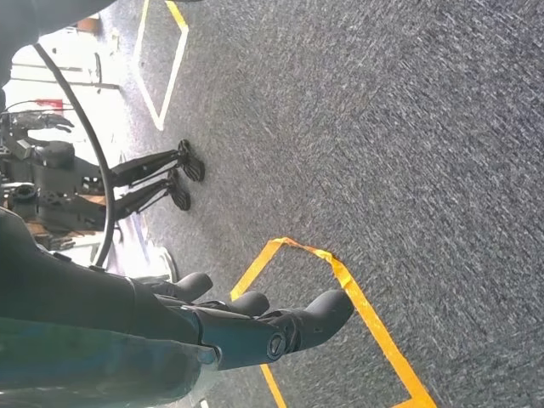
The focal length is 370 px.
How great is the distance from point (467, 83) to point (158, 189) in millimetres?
1413

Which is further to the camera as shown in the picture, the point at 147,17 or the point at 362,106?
the point at 147,17

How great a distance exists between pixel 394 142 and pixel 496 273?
30.5 centimetres

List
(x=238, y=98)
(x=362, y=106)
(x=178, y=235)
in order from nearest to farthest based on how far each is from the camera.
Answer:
(x=362, y=106), (x=238, y=98), (x=178, y=235)

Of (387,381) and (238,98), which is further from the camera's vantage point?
(238,98)

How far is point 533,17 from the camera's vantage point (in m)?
0.554

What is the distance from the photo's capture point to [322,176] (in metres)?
0.952

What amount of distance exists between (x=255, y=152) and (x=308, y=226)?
13.27 inches

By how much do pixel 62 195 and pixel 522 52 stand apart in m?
1.457

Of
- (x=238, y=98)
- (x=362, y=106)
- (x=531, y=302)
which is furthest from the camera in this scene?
(x=238, y=98)

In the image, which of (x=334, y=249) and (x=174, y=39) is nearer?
(x=334, y=249)

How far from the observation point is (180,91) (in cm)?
170.1

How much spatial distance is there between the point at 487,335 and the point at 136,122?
2303 millimetres

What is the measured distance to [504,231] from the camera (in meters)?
0.609

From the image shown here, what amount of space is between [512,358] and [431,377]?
0.175 metres

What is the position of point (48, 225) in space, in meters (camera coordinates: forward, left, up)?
(1.457, 0.925, -0.090)

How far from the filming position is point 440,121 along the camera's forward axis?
680 millimetres

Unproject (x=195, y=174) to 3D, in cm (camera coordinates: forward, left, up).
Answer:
(160.1, 33.7, 12.9)

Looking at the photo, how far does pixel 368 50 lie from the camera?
2.618 feet

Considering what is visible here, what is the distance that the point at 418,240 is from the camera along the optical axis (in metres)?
0.741

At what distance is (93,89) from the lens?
3153 millimetres

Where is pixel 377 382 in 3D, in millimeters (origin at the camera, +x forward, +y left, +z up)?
(858, -245, -417)

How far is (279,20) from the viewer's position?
1043 millimetres
